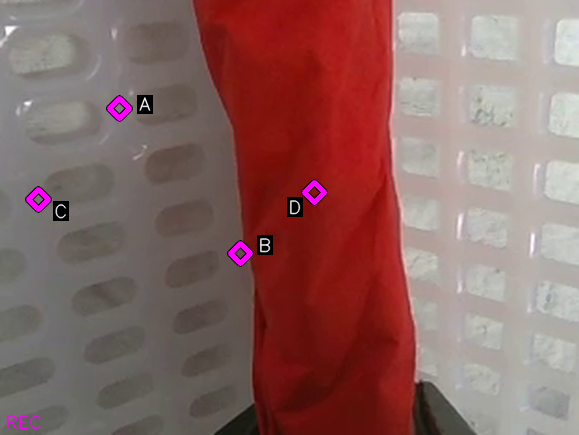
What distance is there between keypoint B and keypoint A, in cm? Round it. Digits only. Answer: 4
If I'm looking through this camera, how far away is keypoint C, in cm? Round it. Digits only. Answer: 12
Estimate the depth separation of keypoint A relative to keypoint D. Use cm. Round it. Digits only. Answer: 3
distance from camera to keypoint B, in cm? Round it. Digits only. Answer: 14
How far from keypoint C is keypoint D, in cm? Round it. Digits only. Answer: 5
